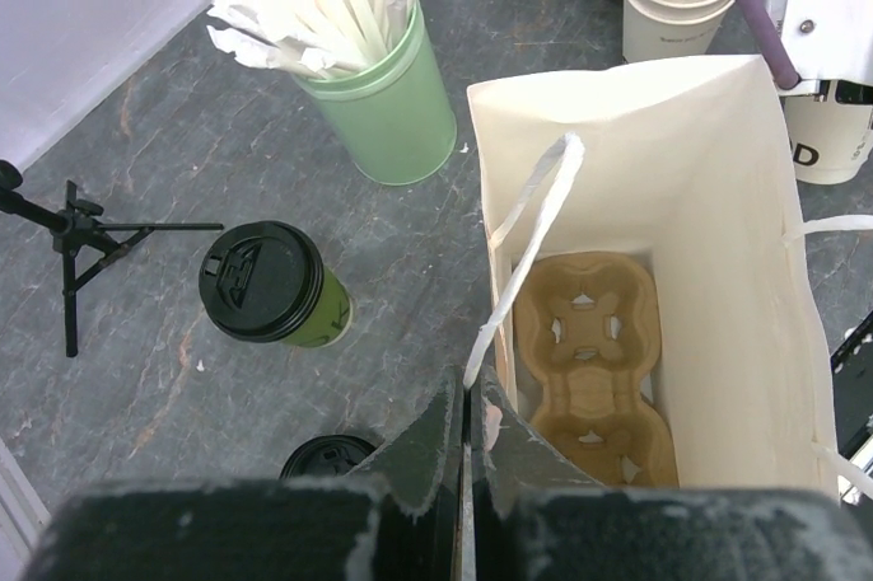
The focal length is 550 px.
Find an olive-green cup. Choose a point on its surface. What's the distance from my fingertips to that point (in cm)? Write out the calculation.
Where the fingertips would meet: pixel (468, 375), depth ≈ 14.9 cm
Olive-green cup: pixel (274, 295), depth ≈ 37.7 cm
Ahead = object depth − fingertip depth = 37.7 − 14.9 = 22.8 cm
Right of the fingertips ≈ -13.6 cm
Down from the fingertips ≈ -2.6 cm
Distance = √(ahead² + right² + down²) = √(22.8² + (-13.6)² + (-2.6)²) = 26.7 cm
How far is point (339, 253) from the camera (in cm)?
50.9
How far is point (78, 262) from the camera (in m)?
0.522
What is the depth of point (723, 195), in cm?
26.0
